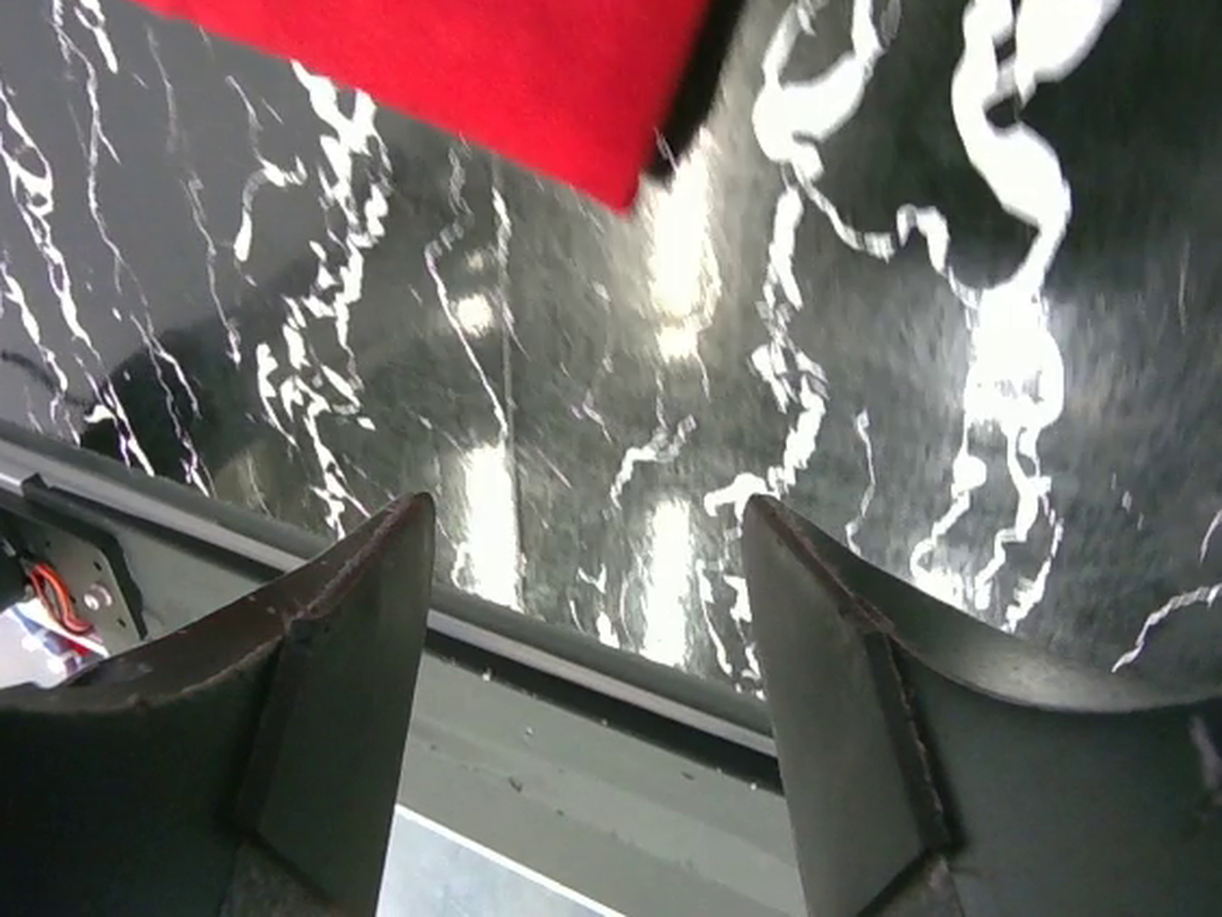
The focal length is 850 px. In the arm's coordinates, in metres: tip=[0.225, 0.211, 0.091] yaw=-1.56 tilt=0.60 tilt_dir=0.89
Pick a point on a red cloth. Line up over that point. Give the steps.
Red cloth: at (523, 11)
Where the gripper would land: (740, 343)
Offset right in the picture: about -0.049 m
Offset up in the picture: about 0.075 m
Picture right, in the arm's axes = (cos(yaw), sin(yaw)) = (cos(-1.56), sin(-1.56)) = (0.011, -1.000)
Picture up, in the arm's axes = (-sin(yaw), cos(yaw)) = (1.000, 0.011)
Move = offset right * picture right + offset up * picture up = -0.049 * (0.011, -1.000) + 0.075 * (1.000, 0.011) = (0.074, 0.050) m
New position = tip + move = (0.225, 0.211) + (0.074, 0.050) = (0.299, 0.261) m
Length of the move = sqrt(0.074^2 + 0.050^2) = 0.089 m
Already lined up (within 0.02 m)? 0.089 >= 0.02, so no
